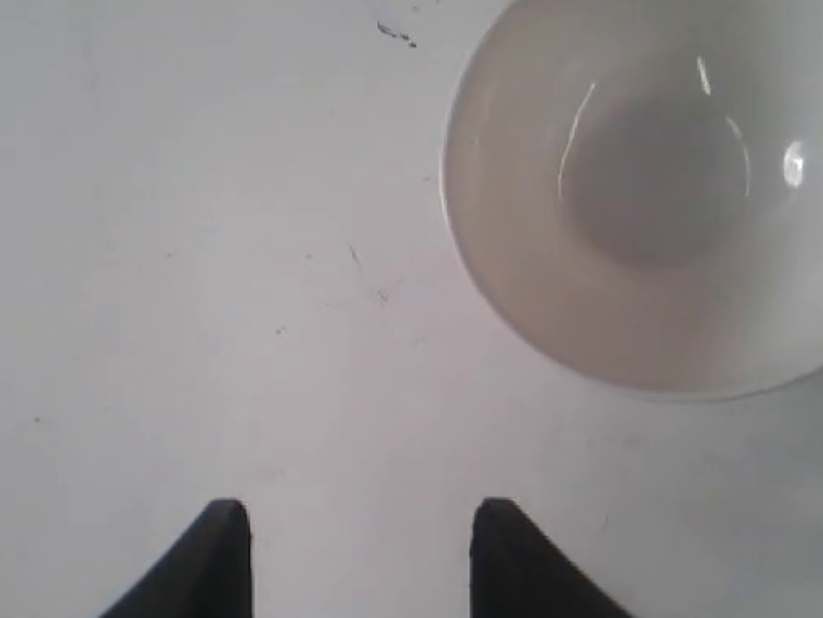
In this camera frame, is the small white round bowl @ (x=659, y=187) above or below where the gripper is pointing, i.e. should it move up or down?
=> Shift up.
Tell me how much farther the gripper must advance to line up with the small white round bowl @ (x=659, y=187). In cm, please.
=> Still 13.3 centimetres.
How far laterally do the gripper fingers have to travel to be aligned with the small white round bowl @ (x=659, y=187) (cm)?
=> 8.9 centimetres to the right.
